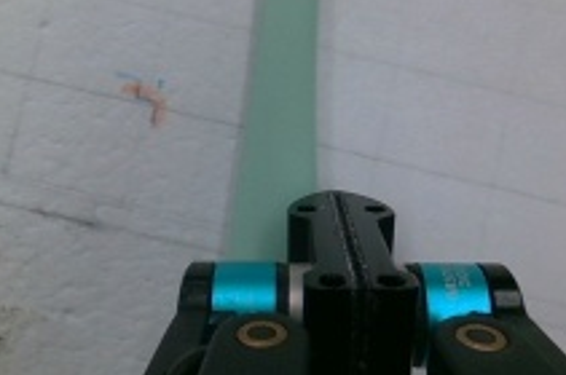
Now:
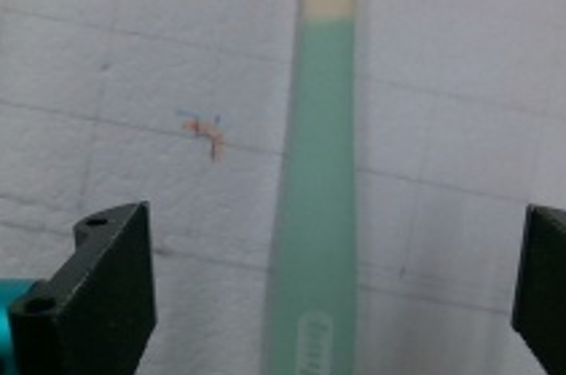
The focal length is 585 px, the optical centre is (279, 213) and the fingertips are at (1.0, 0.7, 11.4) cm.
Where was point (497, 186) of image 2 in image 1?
[461, 167]
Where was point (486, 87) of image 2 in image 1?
[451, 62]
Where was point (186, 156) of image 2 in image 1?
[124, 121]
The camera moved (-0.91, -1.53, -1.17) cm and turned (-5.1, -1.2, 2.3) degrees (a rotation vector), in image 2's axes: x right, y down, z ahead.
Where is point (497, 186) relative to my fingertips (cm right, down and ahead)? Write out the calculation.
In image 1: (461, 167)
Lens distortion: small
Corrected for the turn = (461, 167) rotated by (5.1, 1.2, -2.3) degrees = (474, 106)
Shift in y = 106 - 186 = -80 px
Pixels from centre = 106 - 213 = -107 px
Depth = (focal length × move down - pixels from centre × move ahead) / shift = (585 × (-1.53) - (-107) × (-1.17)) / (-80) = (-895.05 - 125.19) / (-80) = -1020.24 / (-80) = 12.8 cm
Right of the camera = (x - centre x) × depth / focal length = (497 - 279) × 12.8 / 585 = 4.8 cm
Down from the camera = (y - centre y) × depth / focal length = (186 - 213) × 12.8 / 585 = -0.6 cm
From the fingertips = (right, down, depth) - fingertips = (4.8, -0.6, 12.8) - (1.0, 0.7, 11.4) = (3.8, -1.3, 1.4) cm
If I closed now, would that point be between the fingertips? no
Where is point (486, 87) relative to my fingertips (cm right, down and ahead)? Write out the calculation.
In image 1: (451, 62)
Lens distortion: small
Corrected for the turn = (451, 62) rotated by (5.1, 1.2, -2.3) degrees = (462, -4)
Shift in y = -4 - 87 = -91 px
Pixels from centre = -4 - 213 = -217 px
Depth = (focal length × move down - pixels from centre × move ahead) / shift = (585 × (-1.53) - (-217) × (-1.17)) / (-91) = (-895.05 - 253.89) / (-91) = -1148.94 / (-91) = 12.6 cm
Right of the camera = (x - centre x) × depth / focal length = (486 - 279) × 12.6 / 585 = 4.5 cm
Down from the camera = (y - centre y) × depth / focal length = (87 - 213) × 12.6 / 585 = -2.7 cm
From the fingertips = (right, down, depth) - fingertips = (4.5, -2.7, 12.6) - (1.0, 0.7, 11.4) = (3.5, -3.4, 1.2) cm
If I closed now, would that point be between the fingertips? no
